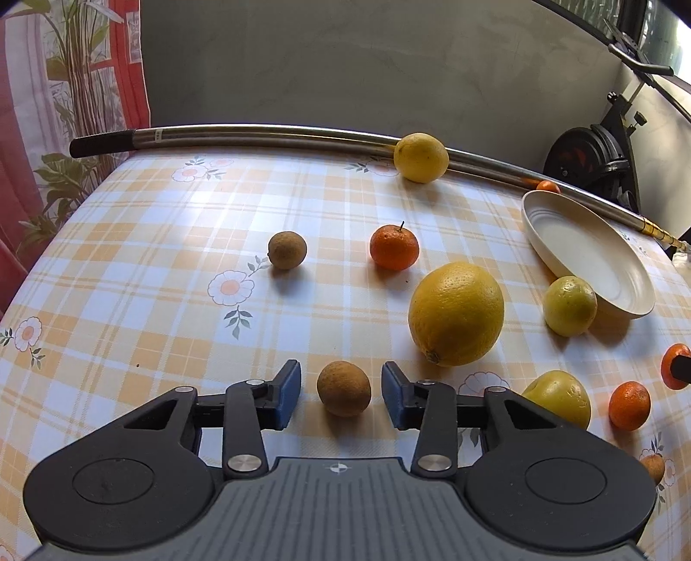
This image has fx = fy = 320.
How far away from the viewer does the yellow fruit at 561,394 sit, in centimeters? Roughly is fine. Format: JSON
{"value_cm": 13}

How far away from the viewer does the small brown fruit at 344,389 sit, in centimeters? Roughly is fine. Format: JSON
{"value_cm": 15}

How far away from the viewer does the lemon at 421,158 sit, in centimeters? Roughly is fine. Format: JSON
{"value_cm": 30}

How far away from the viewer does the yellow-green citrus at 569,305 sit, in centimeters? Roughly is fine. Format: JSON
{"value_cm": 19}

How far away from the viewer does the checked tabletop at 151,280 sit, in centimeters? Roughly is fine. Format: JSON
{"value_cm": 20}

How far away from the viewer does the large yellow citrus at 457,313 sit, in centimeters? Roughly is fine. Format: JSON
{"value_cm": 15}

